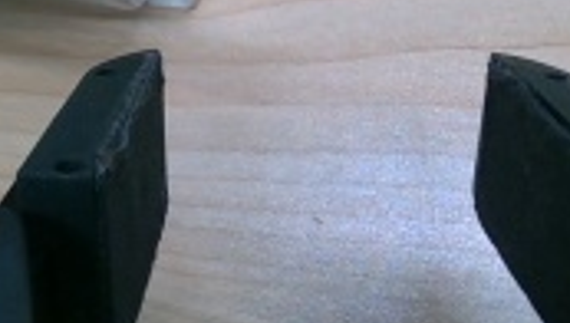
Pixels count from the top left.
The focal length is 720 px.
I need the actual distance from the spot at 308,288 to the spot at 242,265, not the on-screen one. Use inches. Approx. 0.5 in
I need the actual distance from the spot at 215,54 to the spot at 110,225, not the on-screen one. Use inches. Approx. 3.2 in
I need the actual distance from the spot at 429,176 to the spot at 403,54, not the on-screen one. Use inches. Approx. 1.1 in
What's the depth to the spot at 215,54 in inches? Approx. 5.9 in
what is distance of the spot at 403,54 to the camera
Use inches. Approx. 5.8 in
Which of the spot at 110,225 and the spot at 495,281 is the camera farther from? The spot at 495,281
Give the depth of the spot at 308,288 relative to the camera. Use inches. Approx. 5.0 in
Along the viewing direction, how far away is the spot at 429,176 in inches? Approx. 5.3 in
